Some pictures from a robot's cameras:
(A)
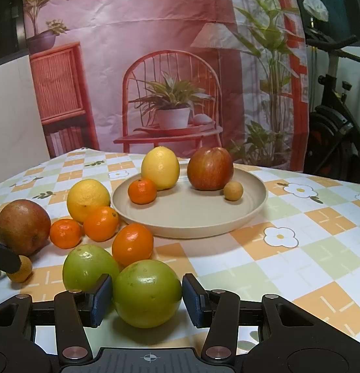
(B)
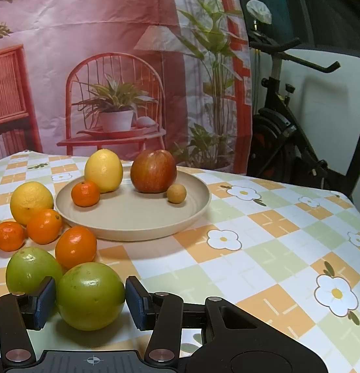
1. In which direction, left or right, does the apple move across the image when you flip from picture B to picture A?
right
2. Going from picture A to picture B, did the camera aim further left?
no
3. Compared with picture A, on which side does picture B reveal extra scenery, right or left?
right
